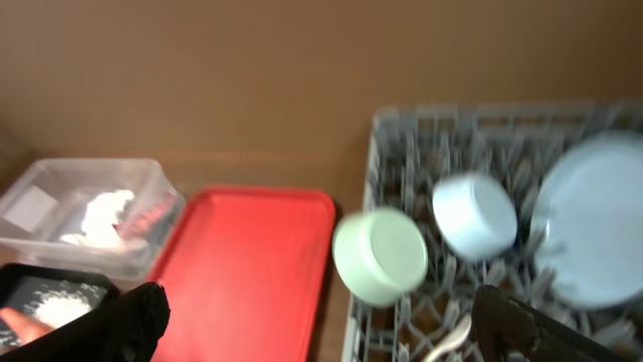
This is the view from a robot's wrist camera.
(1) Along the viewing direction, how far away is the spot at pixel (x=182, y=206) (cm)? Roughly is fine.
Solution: 65 cm.
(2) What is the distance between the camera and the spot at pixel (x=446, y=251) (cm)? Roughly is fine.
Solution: 47 cm.
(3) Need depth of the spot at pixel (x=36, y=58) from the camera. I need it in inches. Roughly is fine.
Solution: 25 in.
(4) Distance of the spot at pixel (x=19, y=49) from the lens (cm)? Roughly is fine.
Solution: 63 cm.
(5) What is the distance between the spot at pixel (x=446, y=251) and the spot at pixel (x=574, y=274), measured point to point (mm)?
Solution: 148 mm.
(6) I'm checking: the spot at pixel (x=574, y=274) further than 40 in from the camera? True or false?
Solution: False.
